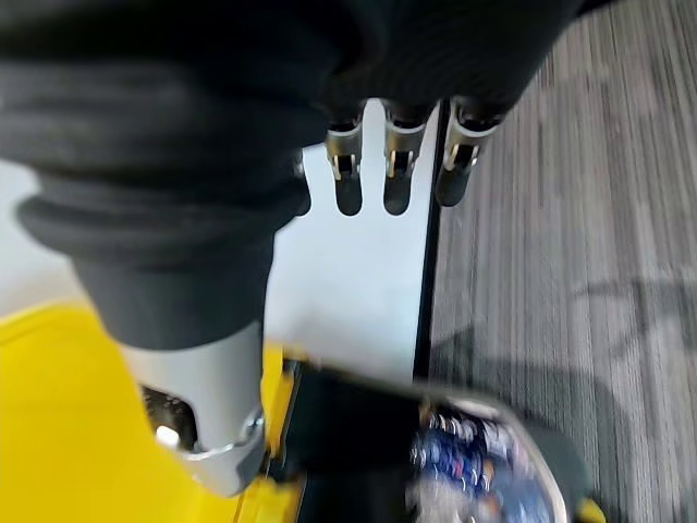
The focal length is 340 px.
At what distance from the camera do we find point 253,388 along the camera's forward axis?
84 millimetres

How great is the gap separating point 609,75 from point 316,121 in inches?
34.67

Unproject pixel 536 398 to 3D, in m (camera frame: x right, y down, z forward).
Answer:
(0.337, 0.198, 0.565)

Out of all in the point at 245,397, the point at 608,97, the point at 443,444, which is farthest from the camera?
the point at 608,97

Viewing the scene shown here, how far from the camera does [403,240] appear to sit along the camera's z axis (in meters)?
0.753

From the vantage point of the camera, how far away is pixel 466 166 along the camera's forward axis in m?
0.145

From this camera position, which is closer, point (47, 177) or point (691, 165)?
point (47, 177)

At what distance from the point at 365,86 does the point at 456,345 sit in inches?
26.89

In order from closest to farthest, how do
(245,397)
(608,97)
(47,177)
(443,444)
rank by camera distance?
(47,177)
(245,397)
(443,444)
(608,97)

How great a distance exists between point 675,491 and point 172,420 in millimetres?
651

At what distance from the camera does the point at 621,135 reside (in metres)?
0.612

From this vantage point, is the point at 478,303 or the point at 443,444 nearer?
the point at 443,444

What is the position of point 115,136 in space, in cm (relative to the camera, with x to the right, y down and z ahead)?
(-2.9, -1.9, 4.6)

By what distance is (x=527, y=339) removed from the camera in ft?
1.987

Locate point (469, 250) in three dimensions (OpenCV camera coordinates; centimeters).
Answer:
(29.4, -5.9, 73.0)

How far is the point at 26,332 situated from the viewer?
25.4 centimetres

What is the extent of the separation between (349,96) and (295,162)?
19 mm

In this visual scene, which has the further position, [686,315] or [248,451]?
[686,315]

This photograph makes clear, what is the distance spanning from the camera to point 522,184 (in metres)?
0.704

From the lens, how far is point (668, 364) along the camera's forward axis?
48.2cm

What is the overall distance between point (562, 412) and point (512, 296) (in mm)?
207

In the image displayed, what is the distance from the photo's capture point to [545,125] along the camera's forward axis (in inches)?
27.99

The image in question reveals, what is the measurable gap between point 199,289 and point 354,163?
129 mm
